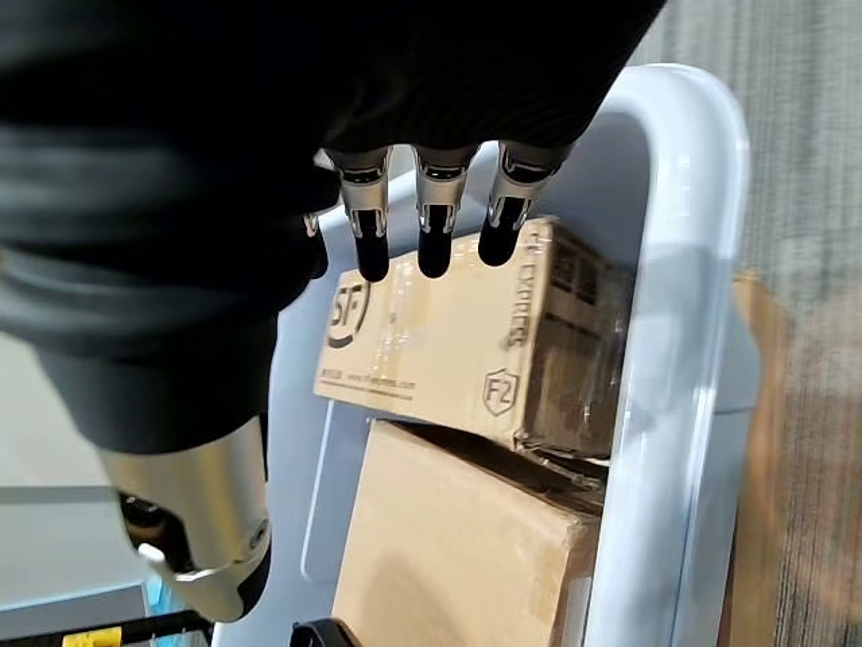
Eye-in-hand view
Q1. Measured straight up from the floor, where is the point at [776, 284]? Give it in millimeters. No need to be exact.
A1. 0

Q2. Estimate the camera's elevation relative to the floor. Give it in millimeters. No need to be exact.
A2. 557

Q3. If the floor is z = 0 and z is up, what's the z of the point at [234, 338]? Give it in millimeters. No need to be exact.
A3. 541

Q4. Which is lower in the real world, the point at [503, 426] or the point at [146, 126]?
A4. point at [503, 426]

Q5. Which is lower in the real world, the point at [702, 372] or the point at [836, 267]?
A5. point at [836, 267]

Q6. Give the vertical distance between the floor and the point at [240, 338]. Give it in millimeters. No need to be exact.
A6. 540

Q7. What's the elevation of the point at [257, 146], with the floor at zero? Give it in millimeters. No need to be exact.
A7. 542

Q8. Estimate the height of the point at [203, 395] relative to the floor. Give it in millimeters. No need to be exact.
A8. 543

